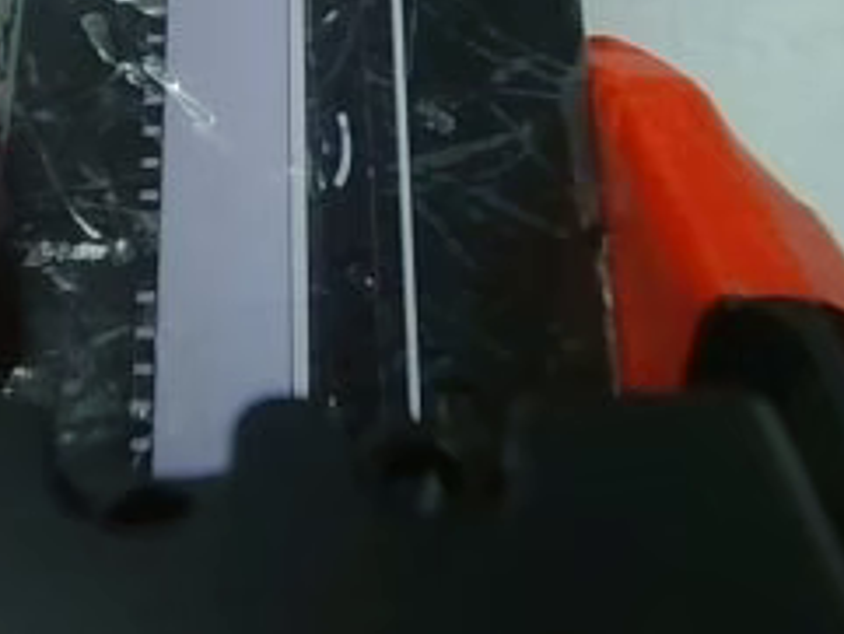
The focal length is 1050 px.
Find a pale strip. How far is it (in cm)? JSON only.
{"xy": [229, 89], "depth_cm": 10.5}
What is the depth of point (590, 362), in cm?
9.5
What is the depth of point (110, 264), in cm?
10.0
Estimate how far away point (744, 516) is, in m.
0.053
